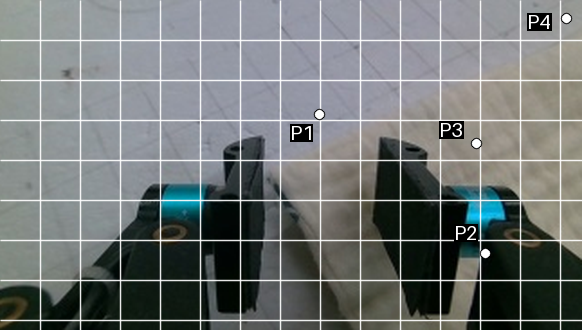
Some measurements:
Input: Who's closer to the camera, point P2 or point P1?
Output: point P2
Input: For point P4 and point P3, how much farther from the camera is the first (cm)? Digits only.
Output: 3.4
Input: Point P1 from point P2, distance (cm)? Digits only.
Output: 7.9
